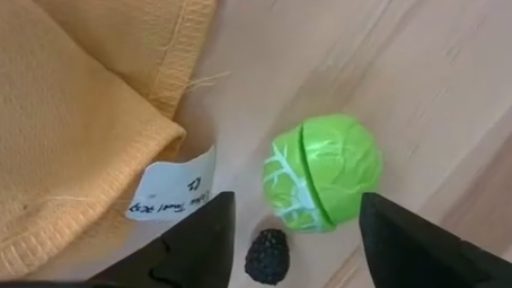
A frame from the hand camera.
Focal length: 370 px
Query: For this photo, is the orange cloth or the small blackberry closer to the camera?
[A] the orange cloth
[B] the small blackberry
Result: A
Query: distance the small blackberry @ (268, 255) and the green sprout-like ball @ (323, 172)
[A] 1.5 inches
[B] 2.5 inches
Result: B
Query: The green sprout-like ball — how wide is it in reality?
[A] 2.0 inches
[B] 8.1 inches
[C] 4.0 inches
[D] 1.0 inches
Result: A
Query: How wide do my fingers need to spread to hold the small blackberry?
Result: 0.9 inches
